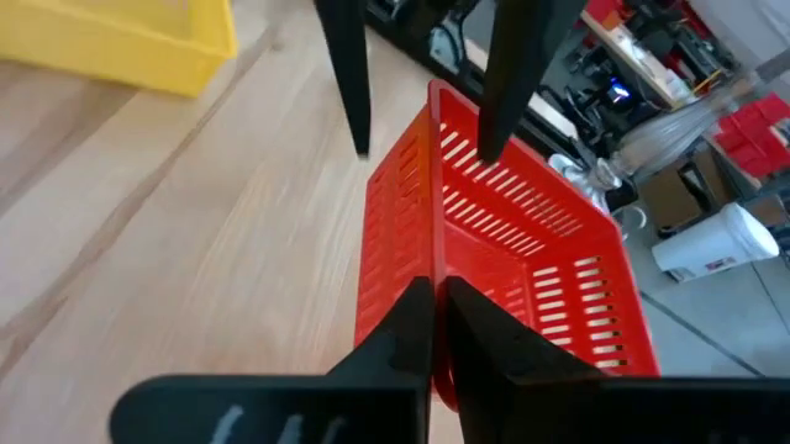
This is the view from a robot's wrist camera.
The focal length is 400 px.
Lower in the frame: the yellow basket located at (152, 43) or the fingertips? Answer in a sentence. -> The fingertips are lower in the frame.
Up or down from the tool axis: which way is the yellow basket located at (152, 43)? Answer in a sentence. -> To aim directly at the yellow basket located at (152, 43), the end effector must shift, in its own frame, up.
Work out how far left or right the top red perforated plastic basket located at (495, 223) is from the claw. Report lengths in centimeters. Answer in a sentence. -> The sideways correction needed to align the end effector with the top red perforated plastic basket located at (495, 223) is 4.3 centimeters right.
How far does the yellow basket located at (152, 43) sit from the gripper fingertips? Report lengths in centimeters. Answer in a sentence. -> Measured from the fingertips, the yellow basket located at (152, 43) is 24.9 centimeters away.
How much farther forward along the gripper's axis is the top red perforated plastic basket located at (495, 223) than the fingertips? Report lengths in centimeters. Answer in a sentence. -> Along the gripper's pointing direction, the top red perforated plastic basket located at (495, 223) lies ahead of the fingertips by 10.7 centimeters.
